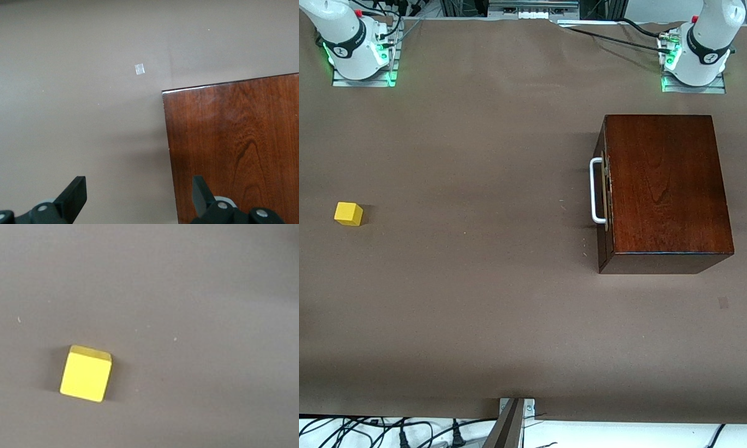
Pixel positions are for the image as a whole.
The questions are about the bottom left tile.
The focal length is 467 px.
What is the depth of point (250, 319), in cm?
56.3
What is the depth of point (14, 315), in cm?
56.7
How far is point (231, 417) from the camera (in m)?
0.58
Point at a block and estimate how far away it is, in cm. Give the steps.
Location: (85, 374)
Edge pixels: (63, 368), (110, 379)
Size in pixels = √((110 - 63)² + (379 - 368)²) = 48 px
Real size ≈ 5.5 cm
Depth = focal length × real size / size in pixels = 467 × 5.5 / 48 = 53.5 cm
